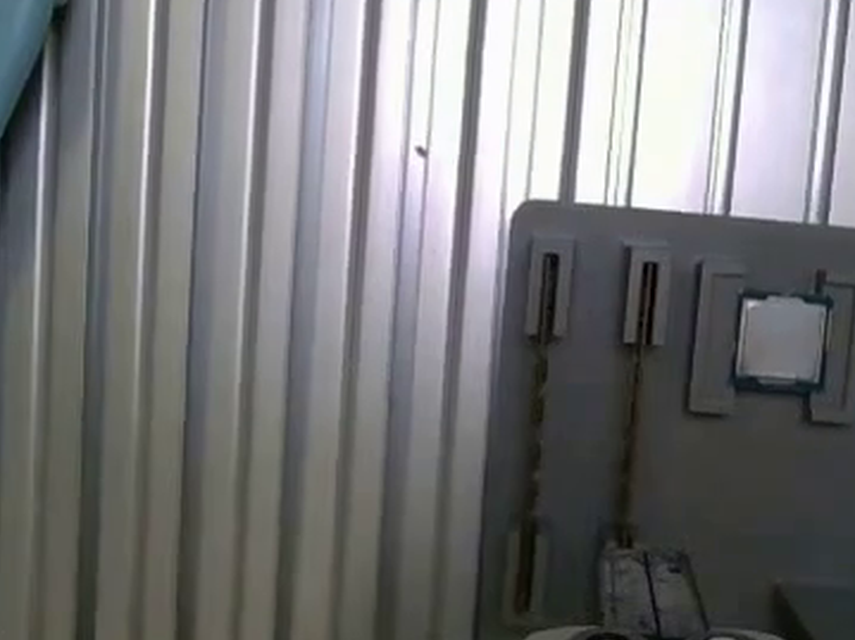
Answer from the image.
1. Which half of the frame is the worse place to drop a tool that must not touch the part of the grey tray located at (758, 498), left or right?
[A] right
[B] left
A
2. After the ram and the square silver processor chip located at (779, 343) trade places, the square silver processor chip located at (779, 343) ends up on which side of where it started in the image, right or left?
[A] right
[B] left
B
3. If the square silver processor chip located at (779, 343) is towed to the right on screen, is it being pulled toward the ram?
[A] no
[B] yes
A
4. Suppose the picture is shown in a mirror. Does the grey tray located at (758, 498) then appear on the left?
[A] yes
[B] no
A
